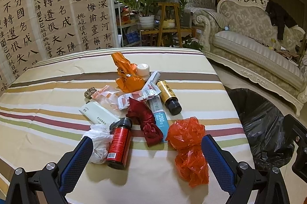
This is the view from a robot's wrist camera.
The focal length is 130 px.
the gold bottle at 168,97 span across = 2.4 cm.
the red bottle at 119,143 span across = 2.2 cm.
the red bottle at 119,143 to the red plastic bag at 188,146 straight line = 8.0 cm.
more distant of the red plastic bag at 188,146 / the orange bag at 127,76 = The orange bag.
nearer item, the gold bottle at 168,97 vs the small white cap at 143,69 = The gold bottle.
